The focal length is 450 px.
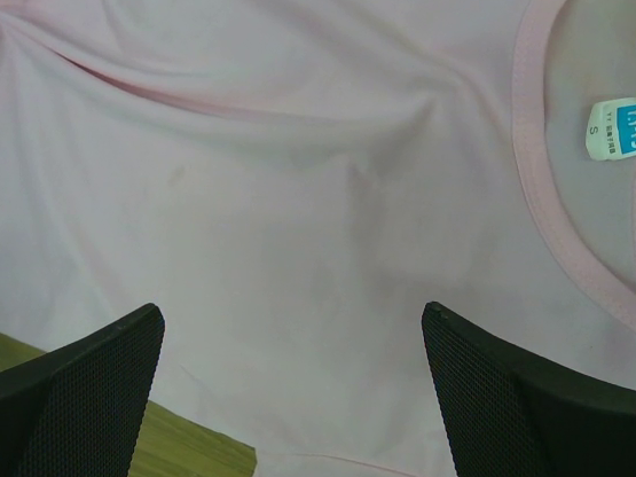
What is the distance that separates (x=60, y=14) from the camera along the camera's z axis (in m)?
0.326

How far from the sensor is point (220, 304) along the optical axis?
304 mm

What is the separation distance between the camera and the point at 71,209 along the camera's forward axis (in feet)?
1.146

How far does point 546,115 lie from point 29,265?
402mm

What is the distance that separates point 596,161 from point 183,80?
0.786 ft

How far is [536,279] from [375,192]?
0.094 m

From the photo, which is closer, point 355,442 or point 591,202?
point 591,202

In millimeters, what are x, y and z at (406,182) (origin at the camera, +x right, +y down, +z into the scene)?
(47, -30, 244)

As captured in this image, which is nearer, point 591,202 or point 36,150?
point 591,202

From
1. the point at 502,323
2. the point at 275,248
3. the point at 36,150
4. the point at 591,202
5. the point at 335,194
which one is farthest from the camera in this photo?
the point at 36,150

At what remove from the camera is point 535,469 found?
7.5cm

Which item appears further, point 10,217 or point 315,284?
point 10,217

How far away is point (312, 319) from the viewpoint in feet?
0.910

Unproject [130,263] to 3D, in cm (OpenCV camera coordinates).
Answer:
(-14.1, 1.8, 33.2)

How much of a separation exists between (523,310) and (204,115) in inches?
8.62

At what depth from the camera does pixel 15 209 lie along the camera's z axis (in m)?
0.376

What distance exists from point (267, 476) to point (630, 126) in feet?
0.974

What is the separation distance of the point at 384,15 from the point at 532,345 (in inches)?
7.35

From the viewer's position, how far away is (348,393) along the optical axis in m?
0.275

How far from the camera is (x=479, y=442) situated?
100 mm

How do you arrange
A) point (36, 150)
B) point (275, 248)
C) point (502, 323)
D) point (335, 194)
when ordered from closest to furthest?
point (502, 323) < point (335, 194) < point (275, 248) < point (36, 150)

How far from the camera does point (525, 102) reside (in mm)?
217

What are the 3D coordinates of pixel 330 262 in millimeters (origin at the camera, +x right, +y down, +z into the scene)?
(7, 14, 268)
